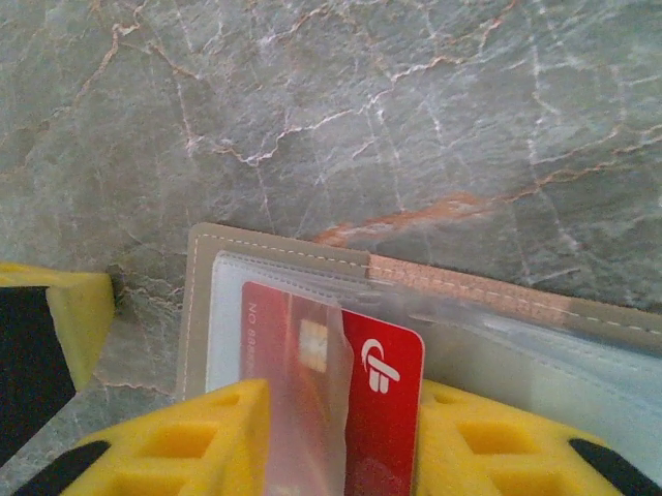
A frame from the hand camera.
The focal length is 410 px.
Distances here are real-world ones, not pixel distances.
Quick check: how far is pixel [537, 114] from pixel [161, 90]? I get 11.1 cm.
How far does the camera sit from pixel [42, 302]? Depth: 11.2 cm.
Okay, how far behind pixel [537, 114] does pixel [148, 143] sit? It's 5.7 cm farther away.
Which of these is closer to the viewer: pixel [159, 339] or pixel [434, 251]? Pixel [434, 251] is the nearer one.
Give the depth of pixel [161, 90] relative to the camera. Looks like 13.0 cm.
